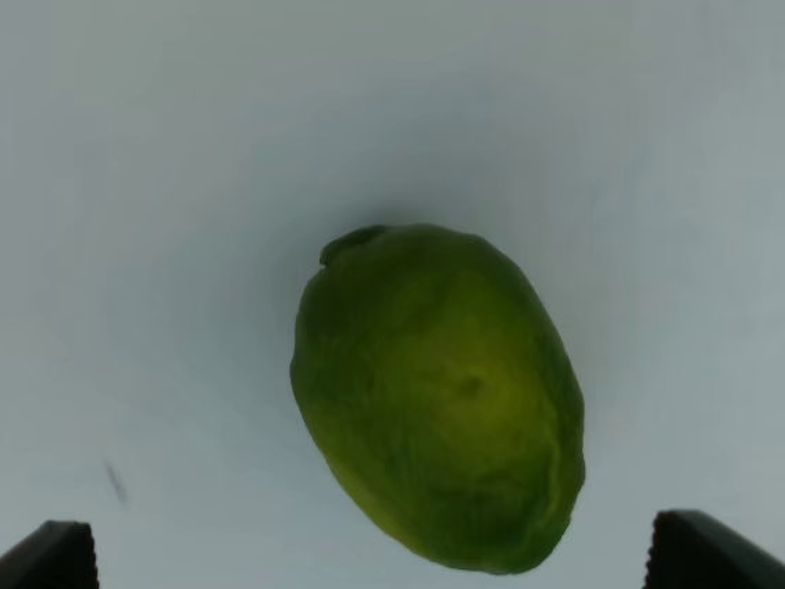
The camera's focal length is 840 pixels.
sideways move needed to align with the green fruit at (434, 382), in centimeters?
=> Around 1.4cm to the right.
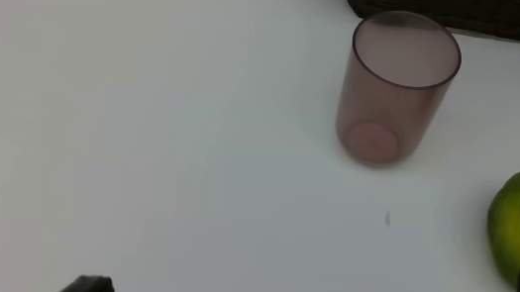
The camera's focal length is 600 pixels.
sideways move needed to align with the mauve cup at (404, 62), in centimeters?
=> Around 6.8cm to the right.
